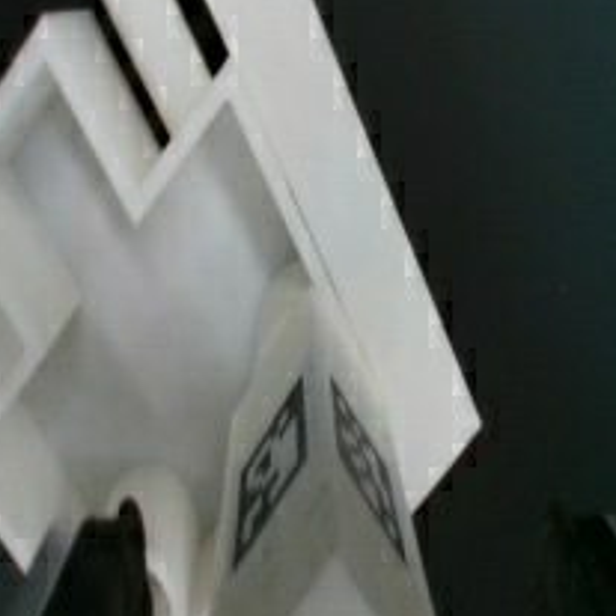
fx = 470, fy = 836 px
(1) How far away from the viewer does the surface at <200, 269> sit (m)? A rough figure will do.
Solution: 0.15 m
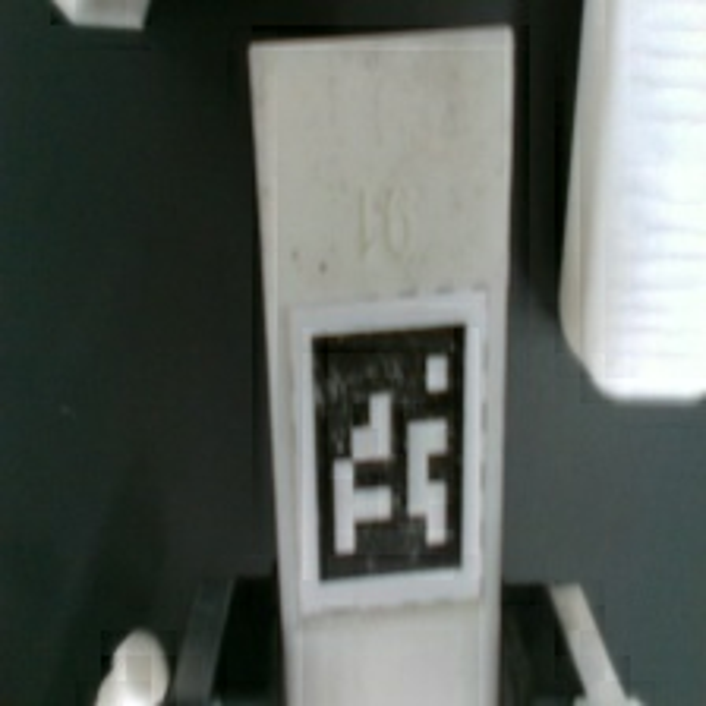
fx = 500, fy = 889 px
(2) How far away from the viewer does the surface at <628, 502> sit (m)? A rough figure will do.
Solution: 0.13 m
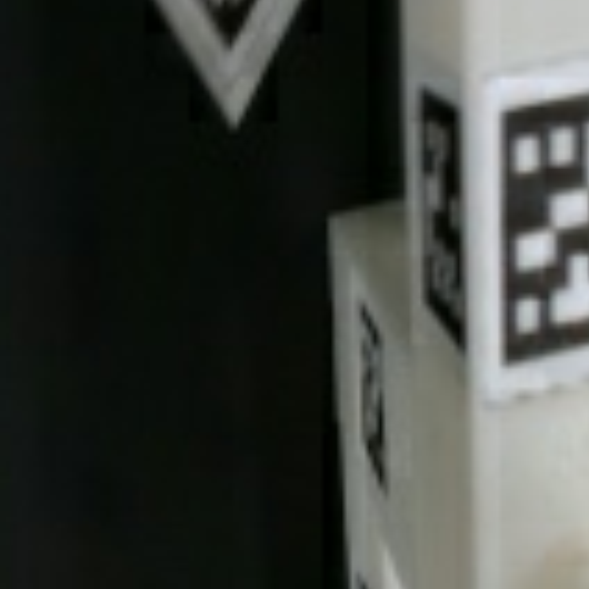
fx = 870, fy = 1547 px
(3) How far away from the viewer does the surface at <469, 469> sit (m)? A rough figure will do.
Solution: 0.12 m
